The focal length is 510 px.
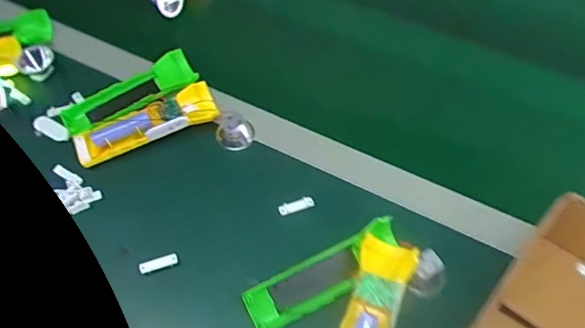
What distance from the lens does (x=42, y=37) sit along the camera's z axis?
26.22 inches

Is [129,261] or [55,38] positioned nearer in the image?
[129,261]

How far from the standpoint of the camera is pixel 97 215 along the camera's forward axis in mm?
549

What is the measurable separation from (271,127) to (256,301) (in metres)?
0.227

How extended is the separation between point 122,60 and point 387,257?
45.1 centimetres

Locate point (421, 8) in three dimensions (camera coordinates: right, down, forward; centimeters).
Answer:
(20.3, -24.6, 80.1)

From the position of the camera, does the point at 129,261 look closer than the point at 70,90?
Yes

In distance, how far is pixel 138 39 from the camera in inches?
39.99

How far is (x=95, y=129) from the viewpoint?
0.578 metres

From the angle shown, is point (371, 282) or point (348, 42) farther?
point (348, 42)

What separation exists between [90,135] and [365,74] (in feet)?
1.603

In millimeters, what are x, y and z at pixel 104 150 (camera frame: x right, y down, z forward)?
(-212, -15, 573)

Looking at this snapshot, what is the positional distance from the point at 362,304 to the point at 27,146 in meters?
0.434

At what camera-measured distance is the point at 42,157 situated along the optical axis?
0.590m

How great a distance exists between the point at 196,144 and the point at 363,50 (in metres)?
0.386

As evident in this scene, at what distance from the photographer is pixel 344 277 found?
19.81 inches

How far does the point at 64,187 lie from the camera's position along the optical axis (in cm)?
56.1

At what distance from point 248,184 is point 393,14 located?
0.416m

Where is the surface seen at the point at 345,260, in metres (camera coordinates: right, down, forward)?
(0.053, 0.096, 0.503)

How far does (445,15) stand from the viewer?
2.613 feet

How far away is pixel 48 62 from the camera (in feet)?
2.093

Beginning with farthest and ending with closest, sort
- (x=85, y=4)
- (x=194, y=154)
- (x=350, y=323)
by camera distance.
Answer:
1. (x=85, y=4)
2. (x=194, y=154)
3. (x=350, y=323)

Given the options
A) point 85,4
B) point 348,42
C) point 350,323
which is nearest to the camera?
point 350,323
